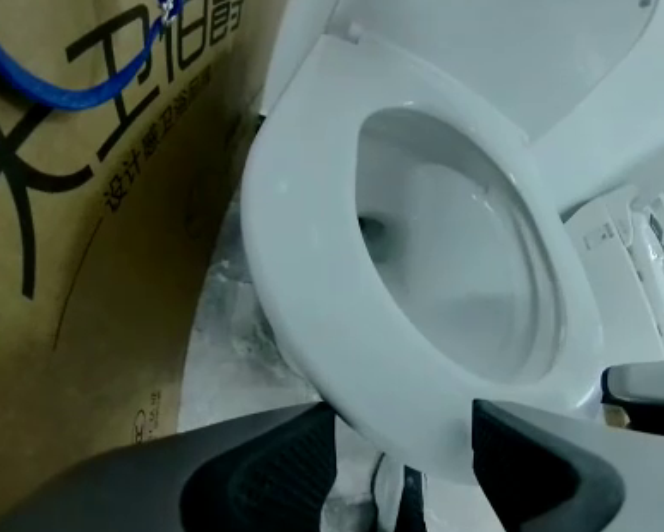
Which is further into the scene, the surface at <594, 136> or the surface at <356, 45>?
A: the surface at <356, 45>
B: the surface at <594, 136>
B
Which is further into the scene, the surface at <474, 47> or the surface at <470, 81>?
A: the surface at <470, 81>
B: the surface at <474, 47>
A
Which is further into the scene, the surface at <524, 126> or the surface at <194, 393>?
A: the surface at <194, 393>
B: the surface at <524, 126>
A
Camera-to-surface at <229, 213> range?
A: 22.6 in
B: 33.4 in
A
